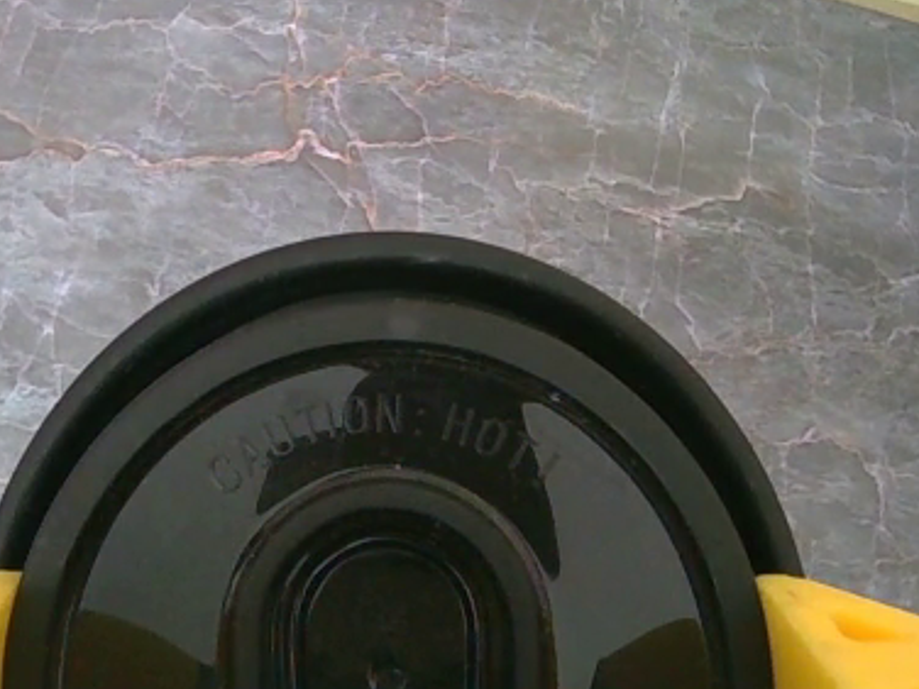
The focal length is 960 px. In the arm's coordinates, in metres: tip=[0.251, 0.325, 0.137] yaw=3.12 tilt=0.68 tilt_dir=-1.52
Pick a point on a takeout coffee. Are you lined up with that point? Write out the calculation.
Takeout coffee: at (387, 499)
Where the gripper would land if lowered straight down: (400, 627)
Offset right in the image ≈ 0.000 m
Offset up in the image ≈ 0.013 m
Image right, in the arm's axes = (cos(yaw), sin(yaw)) = (cos(3.12), sin(3.12)) = (-1.000, 0.022)
Image up, in the arm's axes = (-sin(yaw), cos(yaw)) = (-0.022, -1.000)
Move = offset right · image right + offset up · image up = 0.000 · (-1.000, 0.022) + 0.013 · (-0.022, -1.000) = (0.000, -0.013) m
Goal = tip + move = (0.251, 0.325) + (0.000, -0.013) = (0.251, 0.312) m
Length of the move = √(0.000² + (-0.013)²) = 0.013 m
Lined up (within 0.02 m)? 0.013 < 0.02, so yes
